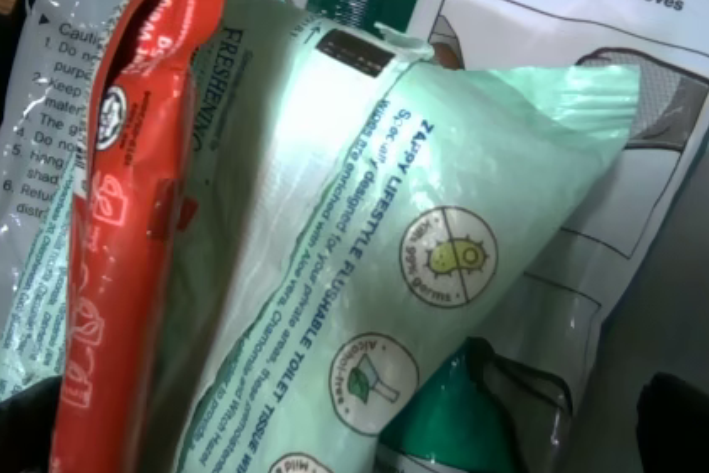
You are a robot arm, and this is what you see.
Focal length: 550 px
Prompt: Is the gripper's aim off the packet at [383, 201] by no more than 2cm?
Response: No

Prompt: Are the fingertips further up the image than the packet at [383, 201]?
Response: No

